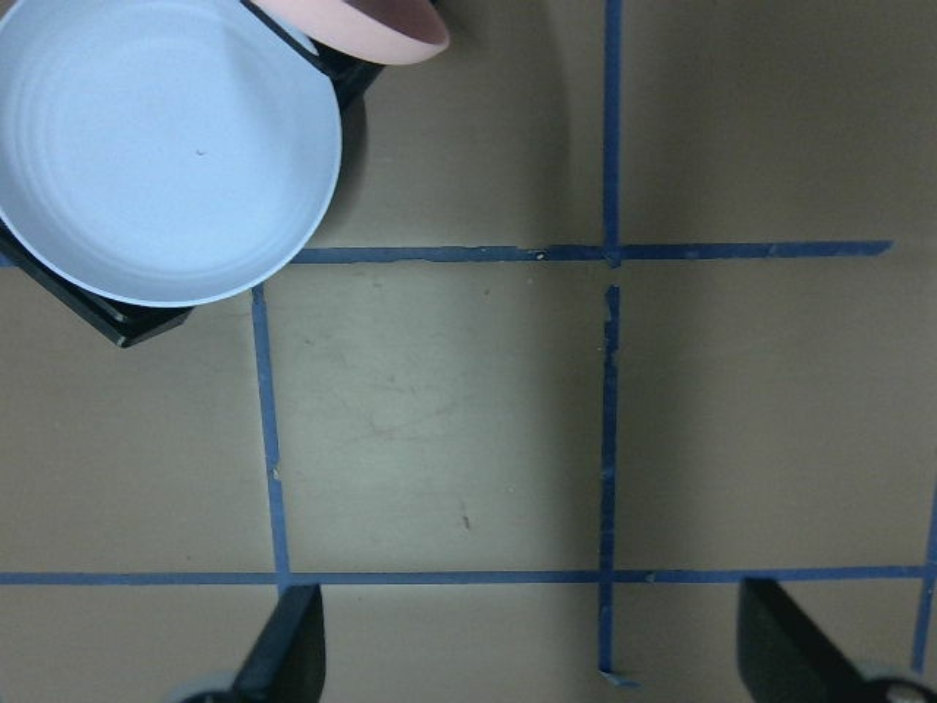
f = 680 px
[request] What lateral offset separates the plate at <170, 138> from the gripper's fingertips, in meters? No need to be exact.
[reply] 0.20 meters left or so.
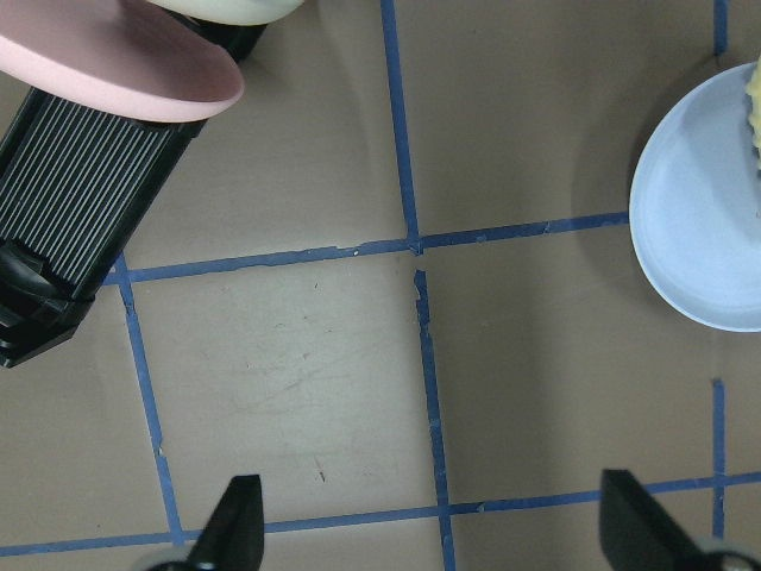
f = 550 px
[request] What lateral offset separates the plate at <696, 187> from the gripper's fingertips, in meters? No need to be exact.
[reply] 0.23 meters right or so.
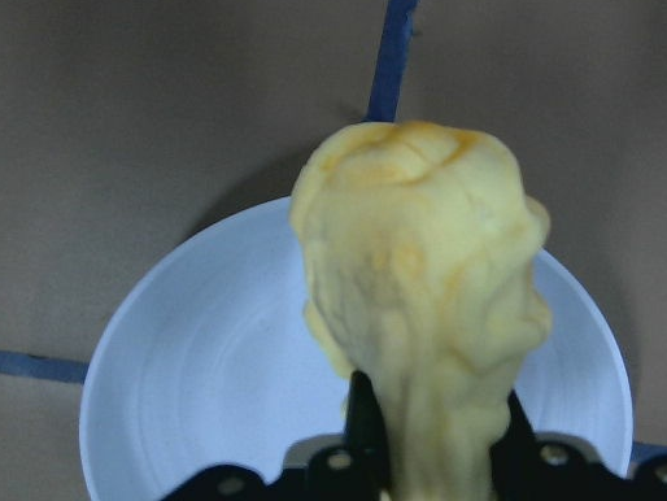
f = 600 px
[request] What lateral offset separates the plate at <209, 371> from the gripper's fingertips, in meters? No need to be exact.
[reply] 0.08 meters left or so.
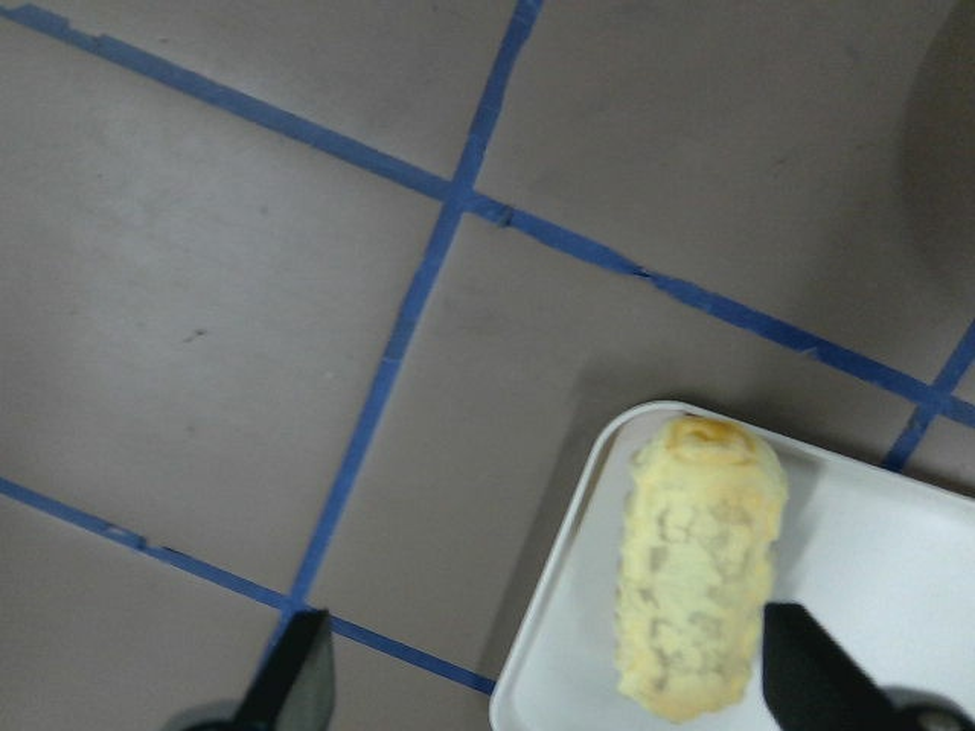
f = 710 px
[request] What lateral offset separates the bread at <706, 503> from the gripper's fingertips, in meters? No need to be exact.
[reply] 0.08 meters right or so.
